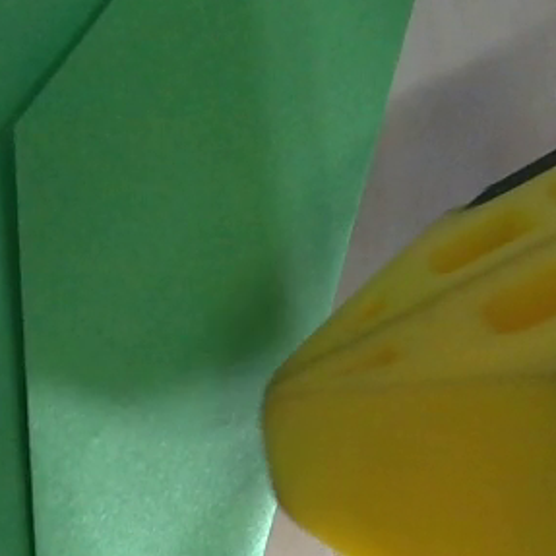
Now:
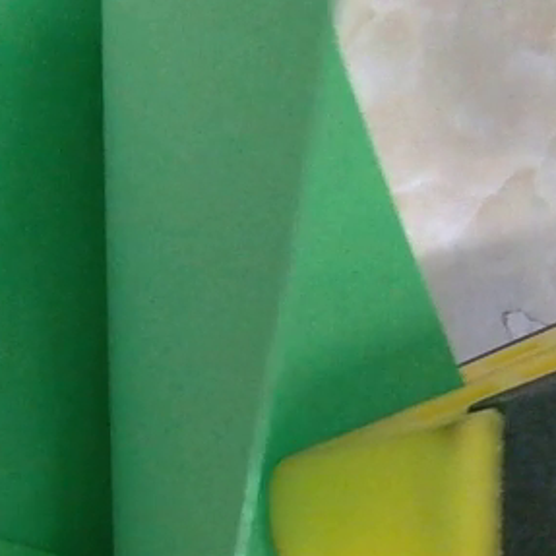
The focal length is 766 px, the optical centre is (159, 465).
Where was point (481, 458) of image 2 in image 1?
moved
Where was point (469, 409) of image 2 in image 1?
moved
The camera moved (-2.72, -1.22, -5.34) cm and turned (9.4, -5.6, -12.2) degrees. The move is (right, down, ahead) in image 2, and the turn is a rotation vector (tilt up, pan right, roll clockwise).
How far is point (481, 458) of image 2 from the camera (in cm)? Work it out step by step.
Same point in image 1: it moved, so can't triangulate
Estimated depth ≈ 8.0 cm
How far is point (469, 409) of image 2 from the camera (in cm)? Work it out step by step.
Same point in image 1: it moved, so can't triangulate
Estimated depth ≈ 8.4 cm
